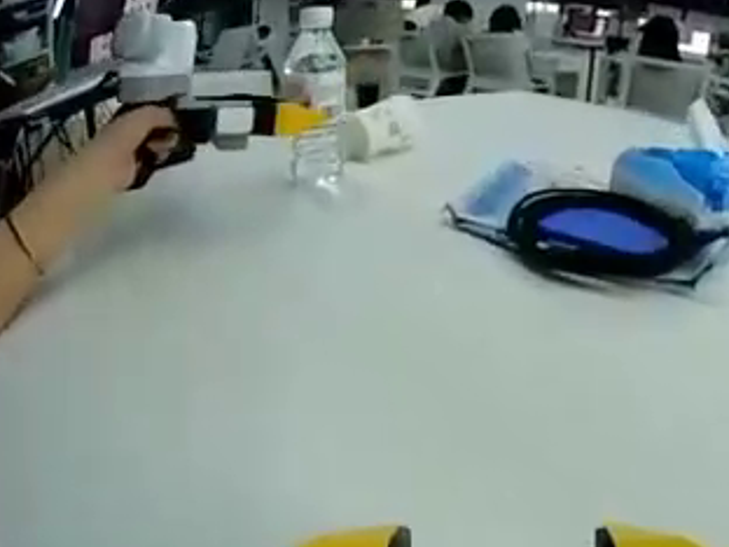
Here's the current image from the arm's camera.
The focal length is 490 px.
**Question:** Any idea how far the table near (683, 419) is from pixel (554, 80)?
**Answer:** 4137 mm.

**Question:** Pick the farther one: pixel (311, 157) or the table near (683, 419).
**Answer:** Pixel (311, 157).

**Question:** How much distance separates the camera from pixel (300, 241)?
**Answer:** 383 mm.

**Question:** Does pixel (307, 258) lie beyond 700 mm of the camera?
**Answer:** No.

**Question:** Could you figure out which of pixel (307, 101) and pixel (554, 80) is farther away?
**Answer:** Pixel (554, 80).

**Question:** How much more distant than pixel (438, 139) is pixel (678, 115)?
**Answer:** 1535 mm.

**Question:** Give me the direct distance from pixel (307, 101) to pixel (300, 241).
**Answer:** 154 mm.

